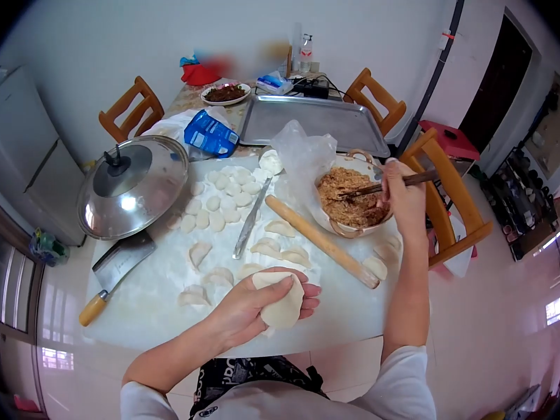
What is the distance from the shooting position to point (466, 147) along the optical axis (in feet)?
3.48

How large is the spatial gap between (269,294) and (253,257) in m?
0.17

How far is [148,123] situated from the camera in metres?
1.00

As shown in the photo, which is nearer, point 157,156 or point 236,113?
point 157,156

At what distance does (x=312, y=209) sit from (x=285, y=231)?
0.255 ft

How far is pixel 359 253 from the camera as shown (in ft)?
1.38

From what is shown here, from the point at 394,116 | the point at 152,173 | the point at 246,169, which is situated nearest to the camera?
the point at 152,173

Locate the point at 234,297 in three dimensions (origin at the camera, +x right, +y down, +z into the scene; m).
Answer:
(-0.054, 0.102, 0.235)

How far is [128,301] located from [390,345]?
0.50m

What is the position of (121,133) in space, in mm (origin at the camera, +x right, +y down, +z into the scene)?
(-690, -343, 710)

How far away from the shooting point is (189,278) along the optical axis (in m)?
0.37

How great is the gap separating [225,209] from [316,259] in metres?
0.22

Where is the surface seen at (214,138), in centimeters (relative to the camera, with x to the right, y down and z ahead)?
(-17.7, -19.7, 54.8)

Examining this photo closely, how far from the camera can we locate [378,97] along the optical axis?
0.82m

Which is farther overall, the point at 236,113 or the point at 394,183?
the point at 236,113

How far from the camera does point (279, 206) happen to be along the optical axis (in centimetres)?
44.6

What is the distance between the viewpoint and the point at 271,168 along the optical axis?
1.714 ft

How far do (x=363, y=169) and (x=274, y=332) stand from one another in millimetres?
393

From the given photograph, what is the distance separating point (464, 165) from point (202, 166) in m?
1.65

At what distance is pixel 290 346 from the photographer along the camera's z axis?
318 mm

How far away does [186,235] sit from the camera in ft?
1.37

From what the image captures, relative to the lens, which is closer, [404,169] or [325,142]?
[404,169]

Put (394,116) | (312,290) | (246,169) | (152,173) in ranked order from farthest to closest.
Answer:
(394,116) → (246,169) → (152,173) → (312,290)
